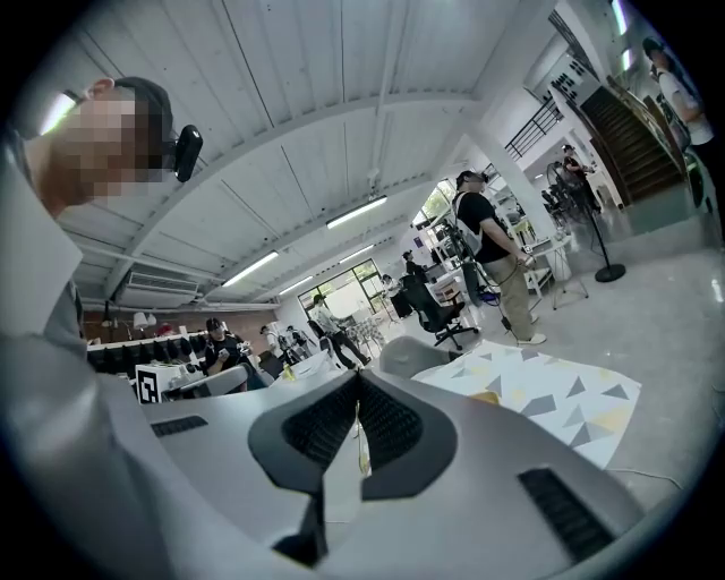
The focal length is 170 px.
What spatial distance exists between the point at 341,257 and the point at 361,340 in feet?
7.689

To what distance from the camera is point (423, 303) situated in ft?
6.678

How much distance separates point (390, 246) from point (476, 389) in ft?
15.312

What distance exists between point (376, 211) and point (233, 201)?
294.1 centimetres

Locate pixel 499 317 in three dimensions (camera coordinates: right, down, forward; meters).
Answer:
(1.940, 0.420, 2.065)

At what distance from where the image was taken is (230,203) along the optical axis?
168.2 cm

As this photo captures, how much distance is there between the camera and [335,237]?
13.553ft

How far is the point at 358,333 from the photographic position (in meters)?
3.719

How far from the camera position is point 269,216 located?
2.340 metres

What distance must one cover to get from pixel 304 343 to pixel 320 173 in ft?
14.048

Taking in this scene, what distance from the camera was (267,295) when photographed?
4.547 meters

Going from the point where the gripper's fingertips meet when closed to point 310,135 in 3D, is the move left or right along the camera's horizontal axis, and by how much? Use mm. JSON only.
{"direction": "left", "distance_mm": 542}

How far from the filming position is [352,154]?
195.5 cm

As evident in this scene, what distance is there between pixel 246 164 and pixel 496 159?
3.137 meters

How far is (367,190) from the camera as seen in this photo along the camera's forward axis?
2.980m

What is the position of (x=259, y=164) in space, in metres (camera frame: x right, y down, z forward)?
(-1.111, -1.331, 1.442)

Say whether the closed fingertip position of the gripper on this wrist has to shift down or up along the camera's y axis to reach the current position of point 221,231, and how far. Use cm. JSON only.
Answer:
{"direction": "up", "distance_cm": 87.6}

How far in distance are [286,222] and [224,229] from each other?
3.274 feet

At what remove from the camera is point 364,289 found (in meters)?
4.679

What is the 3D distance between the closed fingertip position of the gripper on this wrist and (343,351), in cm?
367.4

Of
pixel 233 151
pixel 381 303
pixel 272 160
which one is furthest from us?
pixel 381 303

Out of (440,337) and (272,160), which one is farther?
(440,337)

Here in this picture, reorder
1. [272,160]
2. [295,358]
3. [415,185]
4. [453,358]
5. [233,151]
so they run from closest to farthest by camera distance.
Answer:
[453,358] → [233,151] → [272,160] → [415,185] → [295,358]

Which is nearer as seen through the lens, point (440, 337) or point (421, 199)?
point (440, 337)

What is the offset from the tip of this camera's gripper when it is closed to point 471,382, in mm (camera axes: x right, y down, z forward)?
(418, 304, 434)

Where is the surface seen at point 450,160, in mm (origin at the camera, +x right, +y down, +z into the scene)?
(1601, -2364, 2528)

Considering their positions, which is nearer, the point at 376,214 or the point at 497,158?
the point at 497,158
